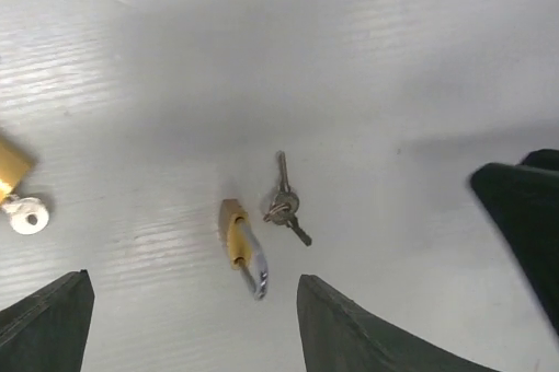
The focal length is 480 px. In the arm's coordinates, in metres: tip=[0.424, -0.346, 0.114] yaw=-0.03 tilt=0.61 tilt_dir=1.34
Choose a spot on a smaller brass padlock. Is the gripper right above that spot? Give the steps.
Smaller brass padlock: at (236, 232)
Spot straight below the gripper: (175, 202)
Gap right in the picture ≈ 0.027 m
Gap up in the picture ≈ -0.010 m
Picture right, in the arm's axes = (cos(yaw), sin(yaw)) = (cos(-0.03), sin(-0.03)) = (1.000, -0.030)
Picture up, in the arm's axes = (-sin(yaw), cos(yaw)) = (0.030, 1.000)
Move = gap right × picture right + gap up × picture up = 0.027 × (1.000, -0.030) + (-0.010) × (0.030, 1.000) = (0.027, -0.011) m
New position = tip + move = (0.424, -0.346) + (0.027, -0.011) = (0.451, -0.357) m
Distance to move = √(0.027² + (-0.011)²) = 0.029 m
Lined up (within 0.02 m)? 0.029 ≥ 0.02, so no
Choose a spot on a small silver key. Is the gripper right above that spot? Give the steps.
Small silver key: at (26, 218)
Spot straight below the gripper: (175, 202)
Gap right in the picture ≈ -0.074 m
Gap up in the picture ≈ -0.004 m
Picture right, in the arm's axes = (cos(yaw), sin(yaw)) = (cos(-0.03), sin(-0.03)) = (1.000, -0.030)
Picture up, in the arm's axes = (-sin(yaw), cos(yaw)) = (0.030, 1.000)
Move = gap right × picture right + gap up × picture up = -0.074 × (1.000, -0.030) + (-0.004) × (0.030, 1.000) = (-0.074, -0.002) m
New position = tip + move = (0.424, -0.346) + (-0.074, -0.002) = (0.350, -0.348) m
Distance to move = √((-0.074)² + (-0.002)²) = 0.074 m
Lined up (within 0.02 m)? 0.074 ≥ 0.02, so no
